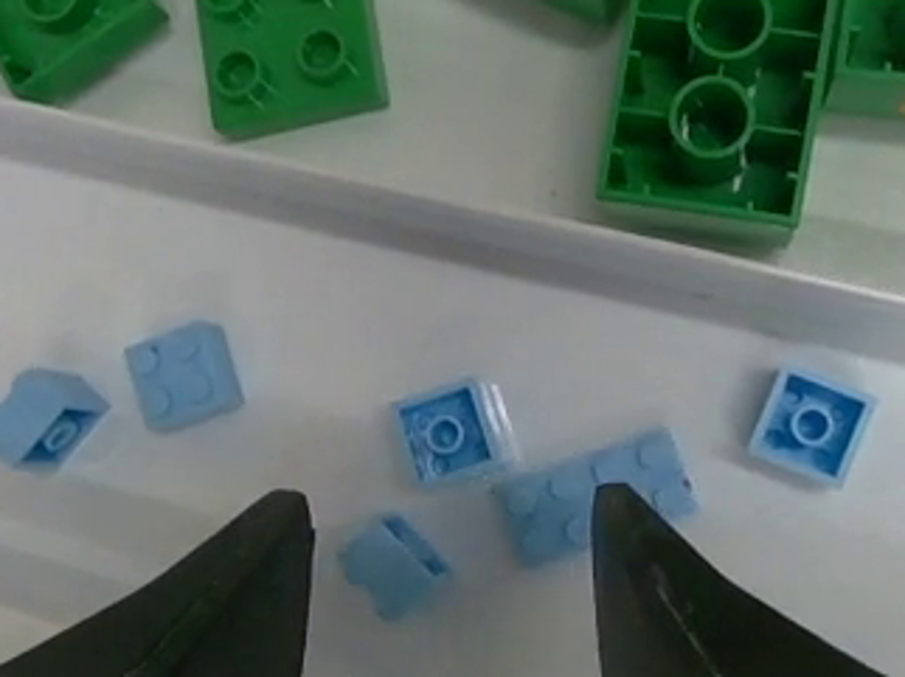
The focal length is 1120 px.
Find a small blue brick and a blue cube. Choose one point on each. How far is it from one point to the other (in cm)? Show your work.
Small blue brick: at (186, 380), depth ≈ 19.4 cm
Blue cube: at (810, 428), depth ≈ 18.0 cm
Gap across the image ≈ 10.5 cm
Depth gap = 19.4 - 18.0 = 1.4 cm
Straight-line distance = √(gap across the image² + depth gap²) = √(10.5² + 1.4²) = 10.6 cm
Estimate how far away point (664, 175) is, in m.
0.182
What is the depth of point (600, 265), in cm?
18.6
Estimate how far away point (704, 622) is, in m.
0.095
